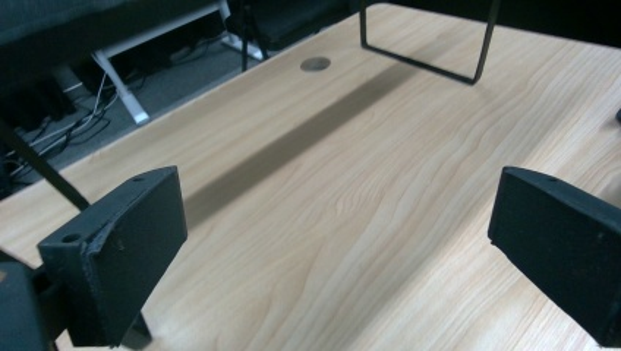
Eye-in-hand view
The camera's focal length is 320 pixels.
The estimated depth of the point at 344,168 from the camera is 38.9 cm.
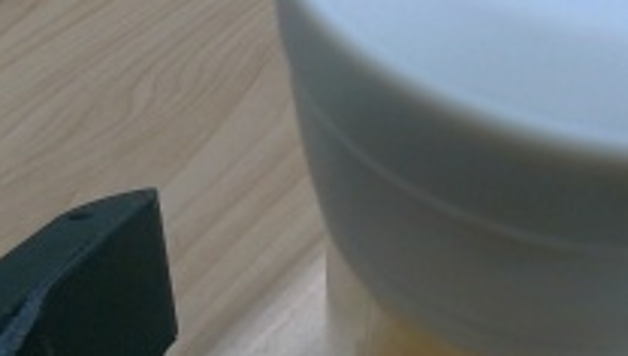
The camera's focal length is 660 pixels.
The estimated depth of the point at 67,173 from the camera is 25.3 cm.
